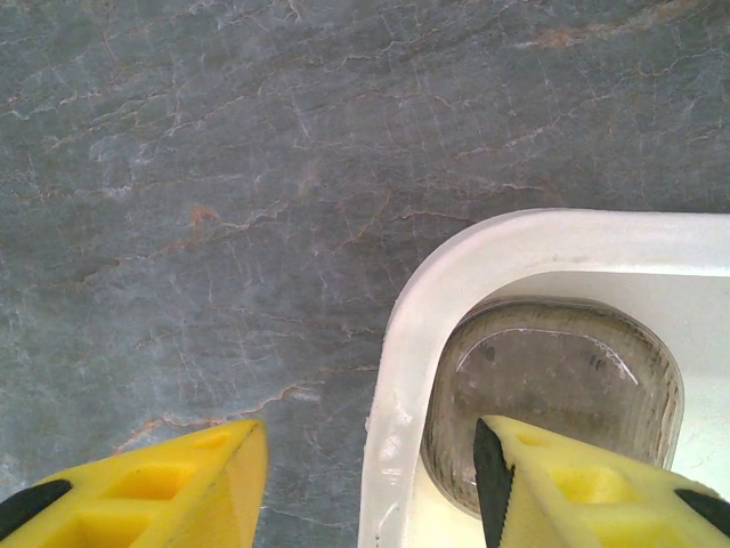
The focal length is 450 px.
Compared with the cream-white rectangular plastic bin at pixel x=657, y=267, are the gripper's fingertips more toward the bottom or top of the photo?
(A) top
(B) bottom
B
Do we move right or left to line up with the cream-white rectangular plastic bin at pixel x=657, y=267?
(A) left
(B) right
B
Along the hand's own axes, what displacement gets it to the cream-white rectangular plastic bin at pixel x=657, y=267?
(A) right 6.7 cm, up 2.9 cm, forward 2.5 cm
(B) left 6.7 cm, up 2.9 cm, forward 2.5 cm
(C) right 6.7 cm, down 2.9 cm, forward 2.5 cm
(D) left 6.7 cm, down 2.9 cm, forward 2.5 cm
A
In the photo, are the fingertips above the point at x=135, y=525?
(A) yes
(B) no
A
